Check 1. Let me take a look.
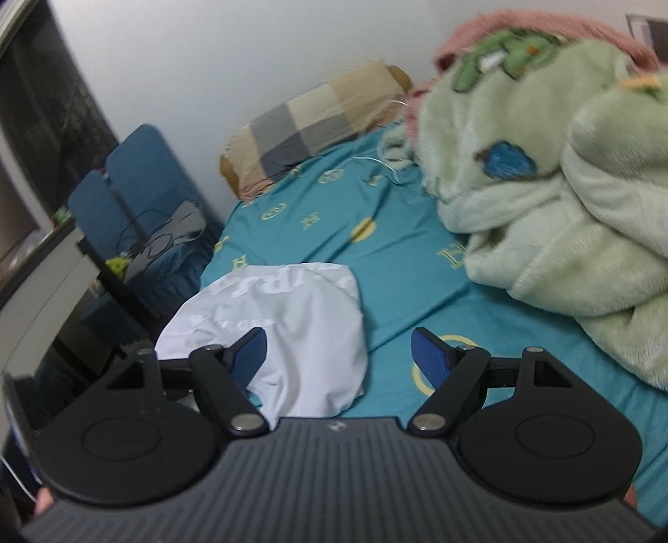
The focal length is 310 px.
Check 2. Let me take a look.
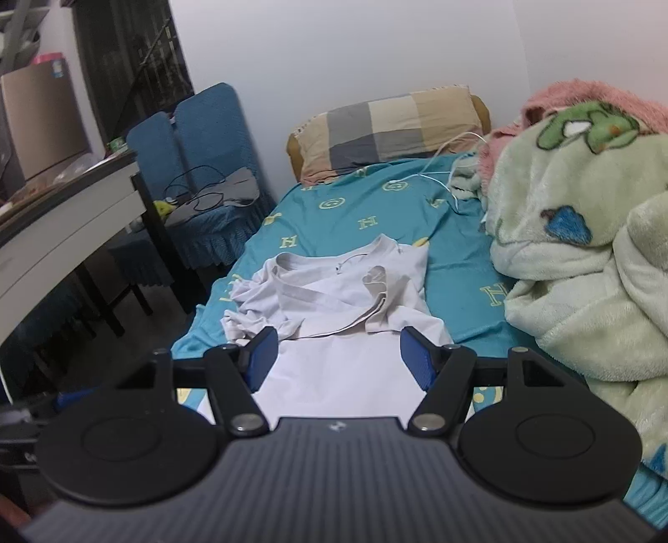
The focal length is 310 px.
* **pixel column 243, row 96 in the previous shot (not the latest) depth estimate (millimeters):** 1113
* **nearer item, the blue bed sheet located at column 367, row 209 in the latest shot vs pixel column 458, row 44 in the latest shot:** blue bed sheet located at column 367, row 209 in the latest shot
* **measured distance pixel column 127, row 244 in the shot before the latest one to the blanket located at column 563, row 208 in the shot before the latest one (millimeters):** 1570
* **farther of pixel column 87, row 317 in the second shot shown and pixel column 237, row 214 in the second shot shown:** pixel column 87, row 317 in the second shot shown
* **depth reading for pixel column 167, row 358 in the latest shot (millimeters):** 78
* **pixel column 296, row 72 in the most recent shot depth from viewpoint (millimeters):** 1146
